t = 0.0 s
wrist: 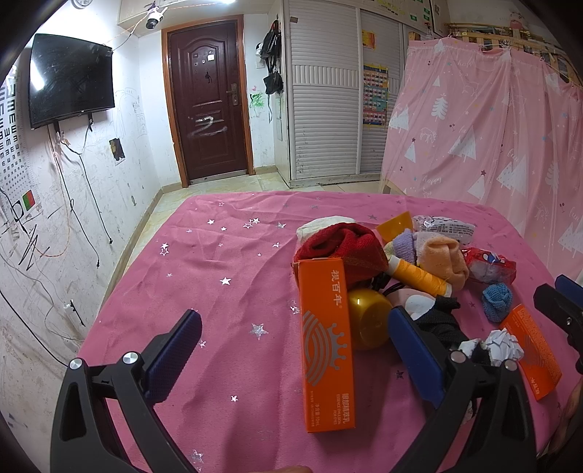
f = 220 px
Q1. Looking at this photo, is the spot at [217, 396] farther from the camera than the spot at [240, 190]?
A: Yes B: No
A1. B

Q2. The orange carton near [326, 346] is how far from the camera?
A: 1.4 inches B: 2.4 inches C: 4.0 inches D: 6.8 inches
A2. C

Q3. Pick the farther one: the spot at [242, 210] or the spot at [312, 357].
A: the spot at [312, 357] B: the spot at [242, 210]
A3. B

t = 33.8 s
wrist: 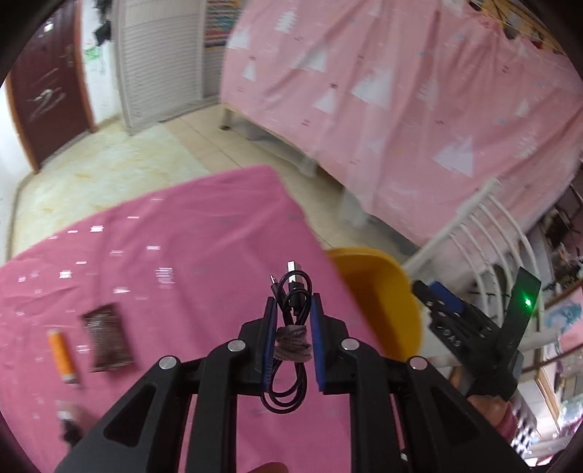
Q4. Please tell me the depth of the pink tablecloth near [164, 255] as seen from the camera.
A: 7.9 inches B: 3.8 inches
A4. A

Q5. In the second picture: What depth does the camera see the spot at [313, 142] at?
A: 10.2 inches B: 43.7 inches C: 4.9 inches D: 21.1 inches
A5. B

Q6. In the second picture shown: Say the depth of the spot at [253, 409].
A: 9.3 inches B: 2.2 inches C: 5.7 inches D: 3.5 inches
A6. C

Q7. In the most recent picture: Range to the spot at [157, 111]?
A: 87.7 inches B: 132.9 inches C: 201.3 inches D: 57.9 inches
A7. D

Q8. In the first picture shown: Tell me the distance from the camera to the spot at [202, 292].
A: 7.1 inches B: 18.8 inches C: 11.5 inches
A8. A

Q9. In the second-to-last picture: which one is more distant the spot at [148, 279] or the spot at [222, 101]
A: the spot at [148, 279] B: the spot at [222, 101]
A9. B

